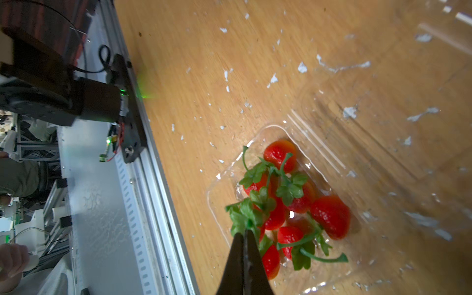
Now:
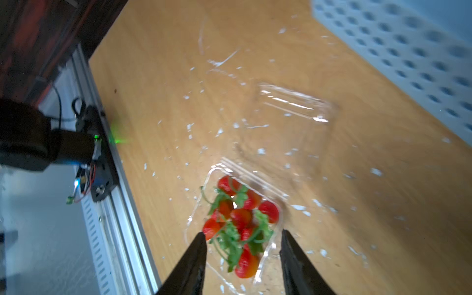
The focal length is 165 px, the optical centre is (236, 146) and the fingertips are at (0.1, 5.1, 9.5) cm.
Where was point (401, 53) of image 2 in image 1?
out of view
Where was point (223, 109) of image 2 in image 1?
[280, 42]
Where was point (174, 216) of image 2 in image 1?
[204, 192]
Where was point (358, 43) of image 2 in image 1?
out of view
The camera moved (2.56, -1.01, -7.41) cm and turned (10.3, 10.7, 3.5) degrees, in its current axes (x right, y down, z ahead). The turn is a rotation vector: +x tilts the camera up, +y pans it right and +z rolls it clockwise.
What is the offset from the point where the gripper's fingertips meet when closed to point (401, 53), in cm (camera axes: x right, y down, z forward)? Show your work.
Match in image 1: out of view, so can't triangulate
Estimated depth ≈ 12.3 cm
Right of the camera ≈ 12.3 cm
Down from the camera ≈ -6.5 cm
Offset = (right, down, depth) - fingertips = (12.3, -6.5, 12.3) - (0.1, 5.1, 9.5) = (12.2, -11.6, 2.8) cm
Between the fingers? no
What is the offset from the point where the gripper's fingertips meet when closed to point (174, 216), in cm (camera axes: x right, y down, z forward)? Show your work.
Match in image 1: (204, 192)
Lens distortion: small, but non-square pixels can throw off triangulation
Estimated depth ≈ 25.4 cm
Right of the camera ≈ -9.6 cm
Down from the camera ≈ 10.0 cm
Offset = (right, down, depth) - fingertips = (-9.6, 10.0, 25.4) - (0.1, 5.1, 9.5) = (-9.7, 4.9, 15.9) cm
Between the fingers? no
